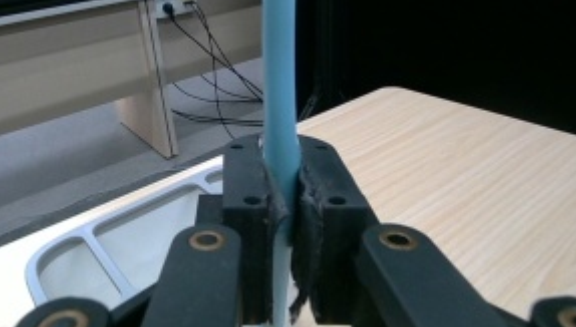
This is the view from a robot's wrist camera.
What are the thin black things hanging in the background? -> They are cables.
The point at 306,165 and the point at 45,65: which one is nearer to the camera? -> The nearer to the camera, of the point at 306,165 and the point at 45,65, is the point at 306,165.
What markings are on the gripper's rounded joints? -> They have brass-coloured rings around dark holes.
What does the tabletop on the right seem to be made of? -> Light wood or wood laminate
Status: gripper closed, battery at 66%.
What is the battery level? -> The battery is at 66%.
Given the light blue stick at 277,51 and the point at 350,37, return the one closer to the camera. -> Of the light blue stick at 277,51 and the point at 350,37, nearest the camera position is the light blue stick at 277,51.
